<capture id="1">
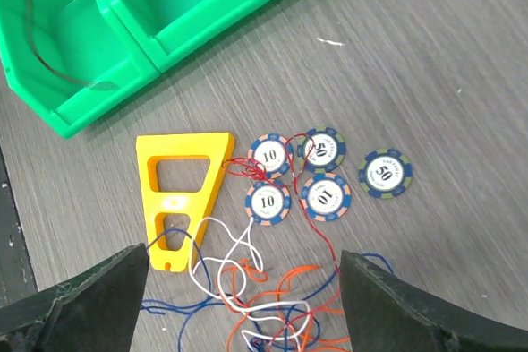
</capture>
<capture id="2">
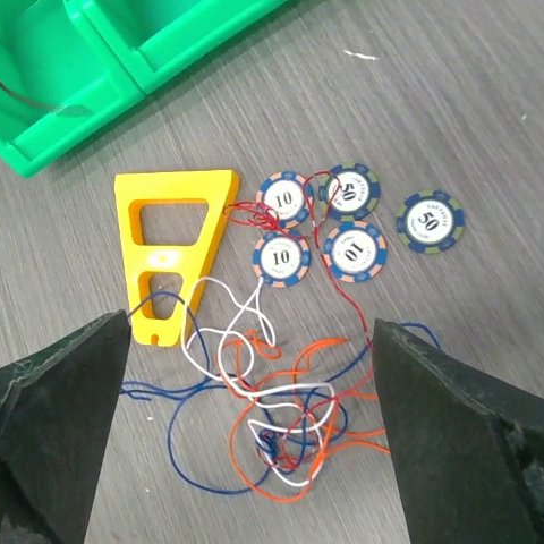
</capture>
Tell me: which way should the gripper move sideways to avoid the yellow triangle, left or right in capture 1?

right

